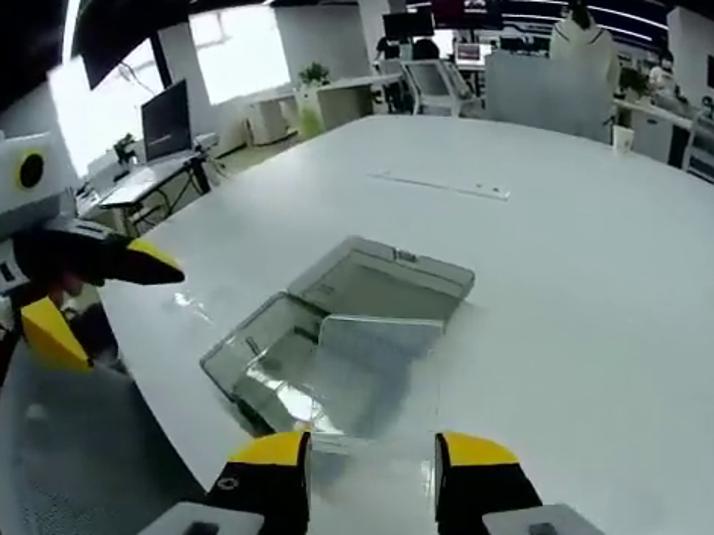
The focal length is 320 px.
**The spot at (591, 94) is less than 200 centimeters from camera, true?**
Yes.

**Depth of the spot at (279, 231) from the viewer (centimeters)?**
53.8 centimeters.

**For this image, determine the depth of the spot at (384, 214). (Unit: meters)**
0.519 meters.

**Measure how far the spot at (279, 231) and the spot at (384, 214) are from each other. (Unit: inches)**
7.1 inches.

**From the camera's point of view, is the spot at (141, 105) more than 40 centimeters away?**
Yes.

